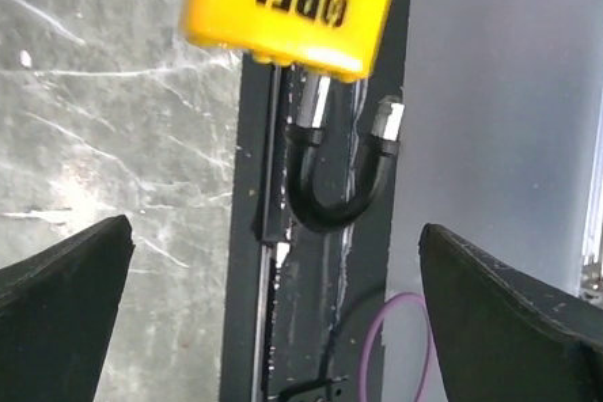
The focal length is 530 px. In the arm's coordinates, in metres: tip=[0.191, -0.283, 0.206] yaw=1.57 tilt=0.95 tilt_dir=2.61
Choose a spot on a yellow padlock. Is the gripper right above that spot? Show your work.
Yellow padlock: pixel (319, 19)
Spot straight below the gripper: (89, 171)
Offset right in the image ≈ -0.008 m (measured parallel to the ground, though from here the point appears right of the landing spot)
Offset up in the image ≈ 0.054 m
Image right, in the arm's axes = (cos(yaw), sin(yaw)) = (cos(1.57), sin(1.57)) = (0.001, 1.000)
Image up, in the arm's axes = (-sin(yaw), cos(yaw)) = (-1.000, 0.001)
Move = offset right × image right + offset up × image up = -0.008 × (0.001, 1.000) + 0.054 × (-1.000, 0.001) = (-0.054, -0.008) m
Goal = tip + move = (0.191, -0.283) + (-0.054, -0.008) = (0.137, -0.291) m
Distance to move = √((-0.054)² + (-0.008)²) = 0.055 m
Lined up (within 0.02 m)? 0.055 ≥ 0.02, so no
